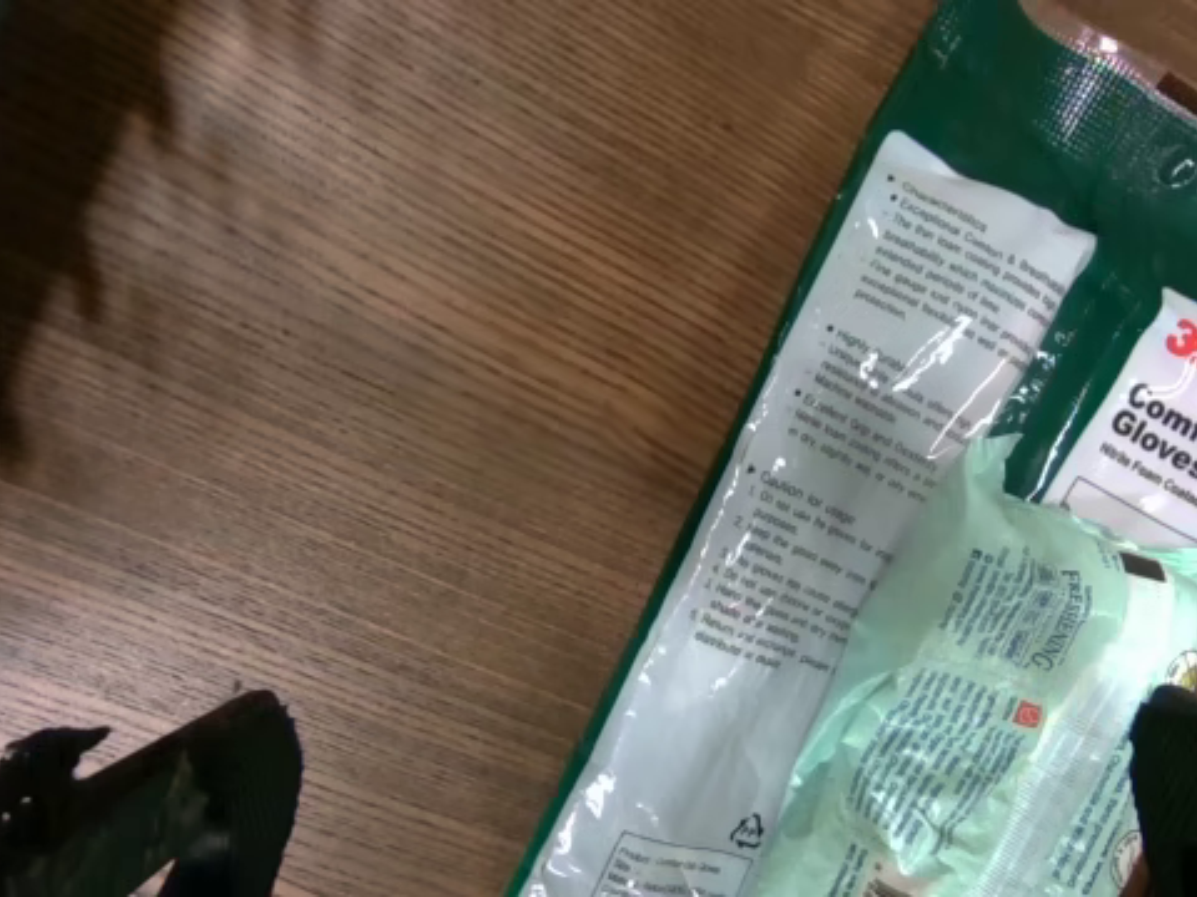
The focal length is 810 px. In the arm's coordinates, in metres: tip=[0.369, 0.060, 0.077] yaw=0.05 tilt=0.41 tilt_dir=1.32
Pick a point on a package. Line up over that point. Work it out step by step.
Package: at (1026, 140)
Spot straight below the gripper: (667, 575)
Error right in the picture: about 0.079 m
Error up in the picture: about 0.097 m
Picture right, in the arm's axes = (cos(yaw), sin(yaw)) = (cos(0.05), sin(0.05)) = (0.999, 0.050)
Picture up, in the arm's axes = (-sin(yaw), cos(yaw)) = (-0.050, 0.999)
Move = error right * picture right + error up * picture up = 0.079 * (0.999, 0.050) + 0.097 * (-0.050, 0.999) = (0.074, 0.101) m
Goal = tip + move = (0.369, 0.060) + (0.074, 0.101) = (0.443, 0.161) m
Length of the move = sqrt(0.074^2 + 0.101^2) = 0.125 m
Already lined up (within 0.02 m)? 0.125 >= 0.02, so no
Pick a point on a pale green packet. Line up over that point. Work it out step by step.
Pale green packet: at (1031, 621)
Spot straight below the gripper: (667, 575)
Error right in the picture: about 0.065 m
Error up in the picture: about -0.001 m
Picture right, in the arm's axes = (cos(yaw), sin(yaw)) = (cos(0.05), sin(0.05)) = (0.999, 0.050)
Picture up, in the arm's axes = (-sin(yaw), cos(yaw)) = (-0.050, 0.999)
Move = error right * picture right + error up * picture up = 0.065 * (0.999, 0.050) + (-0.001) * (-0.050, 0.999) = (0.065, 0.002) m
Goal = tip + move = (0.369, 0.060) + (0.065, 0.002) = (0.434, 0.062) m
Length of the move = sqrt(0.065^2 + 0.002^2) = 0.065 m
Already lined up (within 0.02 m)? 0.065 >= 0.02, so no
